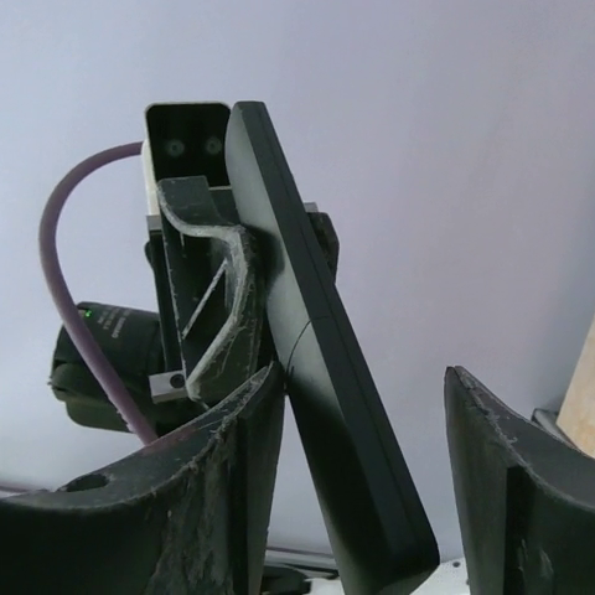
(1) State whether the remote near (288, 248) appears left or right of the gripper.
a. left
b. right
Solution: a. left
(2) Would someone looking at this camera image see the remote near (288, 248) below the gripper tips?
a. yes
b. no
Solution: b. no
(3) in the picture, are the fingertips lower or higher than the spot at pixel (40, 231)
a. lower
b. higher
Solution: a. lower
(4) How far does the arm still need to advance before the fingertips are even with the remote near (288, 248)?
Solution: 1.6 cm
